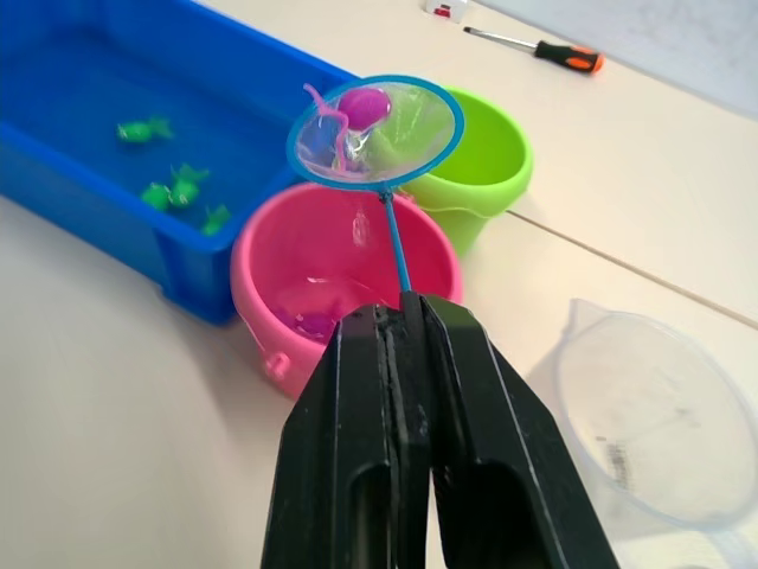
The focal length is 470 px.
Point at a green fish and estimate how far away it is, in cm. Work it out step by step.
Position in the image: (137, 133)
Edge pixels: (117, 136), (169, 126)
Apparent size = sqrt((169 - 117)^2 + (136 - 126)^2) = 53 px
Physical size ≈ 3.8 cm
Depth = focal length * physical size / apparent size = 470 * 3.8 / 53 = 33.7 cm
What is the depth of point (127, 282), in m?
0.284
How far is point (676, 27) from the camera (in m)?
0.598
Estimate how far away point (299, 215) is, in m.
0.243
